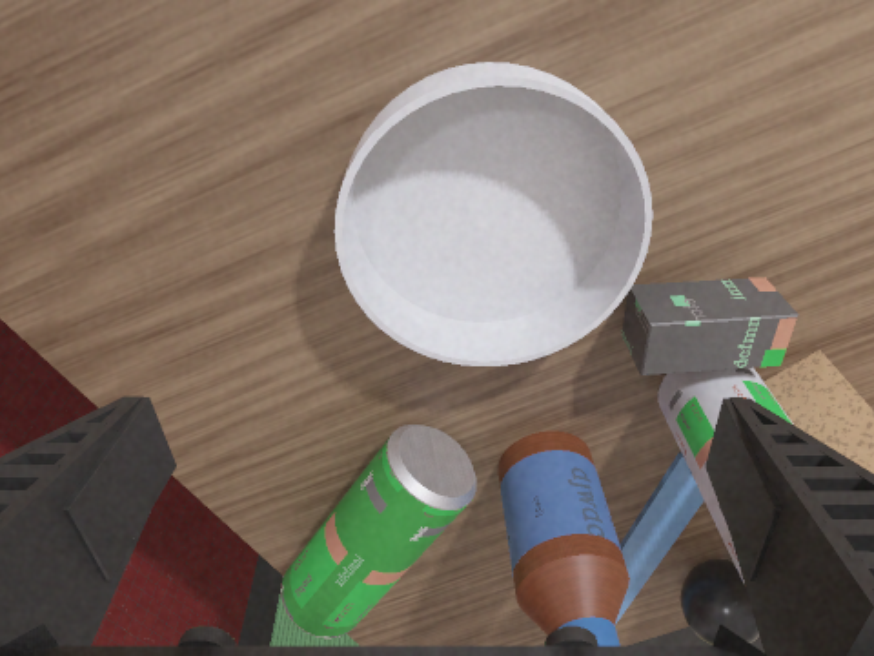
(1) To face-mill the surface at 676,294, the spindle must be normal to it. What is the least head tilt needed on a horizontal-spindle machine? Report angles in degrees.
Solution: about 0°
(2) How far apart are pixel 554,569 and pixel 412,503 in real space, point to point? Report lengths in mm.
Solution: about 73 mm
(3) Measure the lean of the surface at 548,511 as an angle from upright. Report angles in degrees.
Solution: about 0°
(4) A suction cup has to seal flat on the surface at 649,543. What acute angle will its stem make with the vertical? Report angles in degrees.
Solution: about 0°
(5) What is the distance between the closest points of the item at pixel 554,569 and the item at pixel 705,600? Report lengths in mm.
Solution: about 118 mm
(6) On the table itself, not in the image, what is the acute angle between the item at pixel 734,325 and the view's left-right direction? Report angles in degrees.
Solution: about 3°
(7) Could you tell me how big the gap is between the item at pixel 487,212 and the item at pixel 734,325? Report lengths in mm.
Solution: about 18 mm
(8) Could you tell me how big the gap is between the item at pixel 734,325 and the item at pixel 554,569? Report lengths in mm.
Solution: about 72 mm
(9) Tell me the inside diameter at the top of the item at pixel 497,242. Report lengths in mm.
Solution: about 118 mm
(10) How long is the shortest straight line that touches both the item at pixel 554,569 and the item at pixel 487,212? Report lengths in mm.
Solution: about 79 mm
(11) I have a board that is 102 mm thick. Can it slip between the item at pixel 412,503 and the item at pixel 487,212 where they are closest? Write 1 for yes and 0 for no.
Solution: 0
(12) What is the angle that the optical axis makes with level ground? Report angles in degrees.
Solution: about 55°
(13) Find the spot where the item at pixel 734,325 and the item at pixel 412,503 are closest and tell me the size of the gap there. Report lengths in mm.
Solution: about 102 mm
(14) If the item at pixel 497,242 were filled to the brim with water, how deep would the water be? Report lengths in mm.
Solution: about 28 mm
